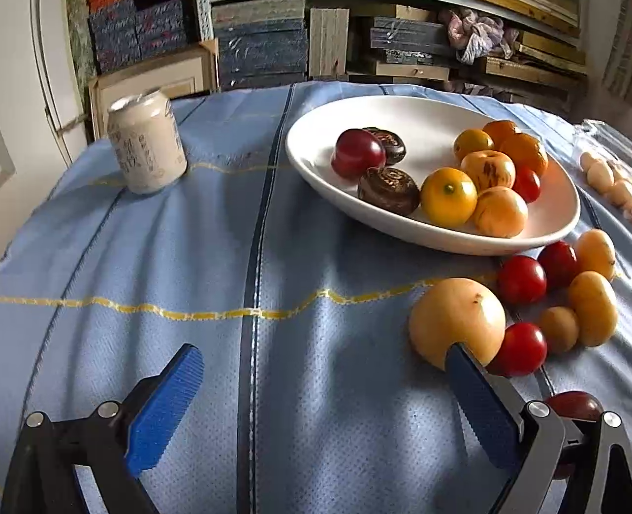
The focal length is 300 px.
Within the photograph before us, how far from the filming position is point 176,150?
24.7cm

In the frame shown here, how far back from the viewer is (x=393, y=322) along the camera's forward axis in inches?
5.89

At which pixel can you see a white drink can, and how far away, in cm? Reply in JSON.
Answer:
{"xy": [146, 147], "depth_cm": 21.7}

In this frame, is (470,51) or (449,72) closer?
(470,51)

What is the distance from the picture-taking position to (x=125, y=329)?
151 millimetres

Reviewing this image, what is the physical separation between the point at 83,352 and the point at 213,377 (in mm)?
92

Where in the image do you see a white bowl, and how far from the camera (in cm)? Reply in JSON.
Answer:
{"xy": [319, 122], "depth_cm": 26.8}

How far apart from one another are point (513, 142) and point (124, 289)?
32.8 cm

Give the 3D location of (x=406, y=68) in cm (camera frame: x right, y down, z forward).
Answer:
(39.5, -83.4, 110.6)

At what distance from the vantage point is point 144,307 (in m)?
0.162

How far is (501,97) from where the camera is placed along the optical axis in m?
1.087

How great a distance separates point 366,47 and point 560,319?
1.409m

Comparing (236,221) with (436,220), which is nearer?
(436,220)

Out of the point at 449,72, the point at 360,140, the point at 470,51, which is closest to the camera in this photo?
the point at 360,140

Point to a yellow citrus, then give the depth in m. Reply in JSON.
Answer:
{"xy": [448, 189], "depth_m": 0.163}

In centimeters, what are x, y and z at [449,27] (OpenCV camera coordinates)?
(57.8, -102.1, 95.2)

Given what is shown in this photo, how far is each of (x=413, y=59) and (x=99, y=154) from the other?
1.276 metres

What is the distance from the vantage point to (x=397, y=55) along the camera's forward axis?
1068 mm

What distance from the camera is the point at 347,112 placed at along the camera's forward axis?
0.292 m

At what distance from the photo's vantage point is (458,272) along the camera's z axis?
0.548 ft
